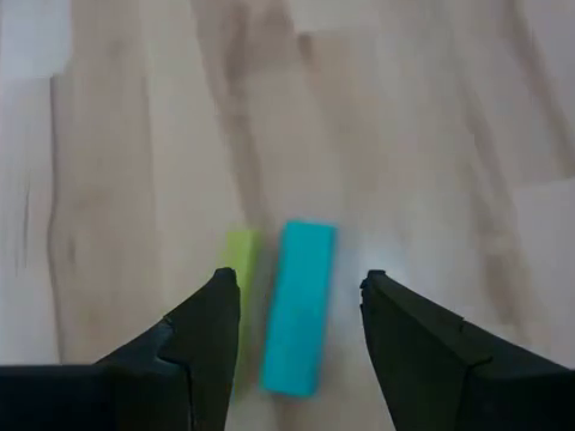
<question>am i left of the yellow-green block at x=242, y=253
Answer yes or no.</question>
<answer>no</answer>
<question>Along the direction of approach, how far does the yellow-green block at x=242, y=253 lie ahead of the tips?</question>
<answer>6.1 centimeters</answer>
